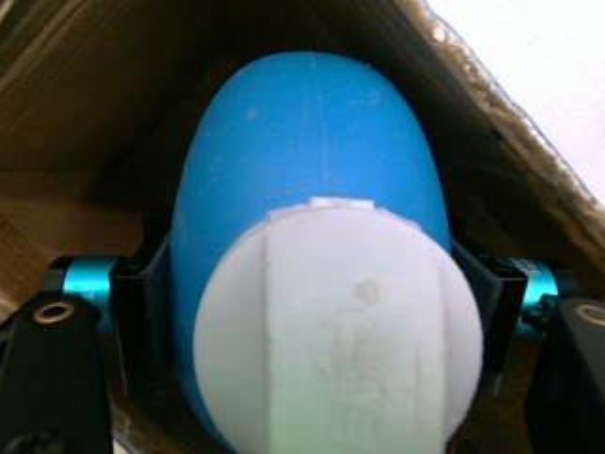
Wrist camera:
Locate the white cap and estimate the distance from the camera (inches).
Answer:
column 345, row 331, 2.2 inches
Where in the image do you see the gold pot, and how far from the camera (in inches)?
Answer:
Not in this picture.
